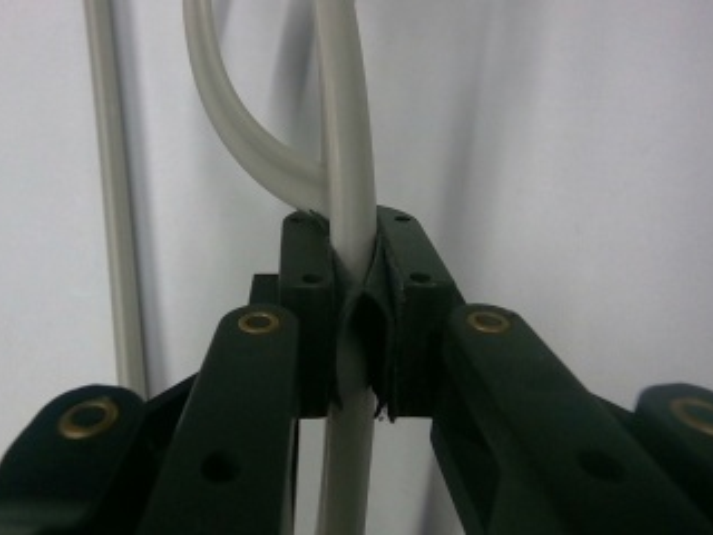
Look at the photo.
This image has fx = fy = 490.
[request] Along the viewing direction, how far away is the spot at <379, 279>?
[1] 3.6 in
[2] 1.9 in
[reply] 1
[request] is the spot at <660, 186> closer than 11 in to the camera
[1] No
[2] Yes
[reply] 2
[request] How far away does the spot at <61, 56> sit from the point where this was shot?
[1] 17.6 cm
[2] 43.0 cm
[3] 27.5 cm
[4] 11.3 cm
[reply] 1
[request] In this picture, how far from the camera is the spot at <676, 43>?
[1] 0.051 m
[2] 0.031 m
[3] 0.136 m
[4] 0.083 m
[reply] 3
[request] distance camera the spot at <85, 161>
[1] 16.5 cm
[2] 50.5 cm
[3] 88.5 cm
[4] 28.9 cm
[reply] 1
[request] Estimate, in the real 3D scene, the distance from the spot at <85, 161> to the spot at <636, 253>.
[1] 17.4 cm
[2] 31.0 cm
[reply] 1
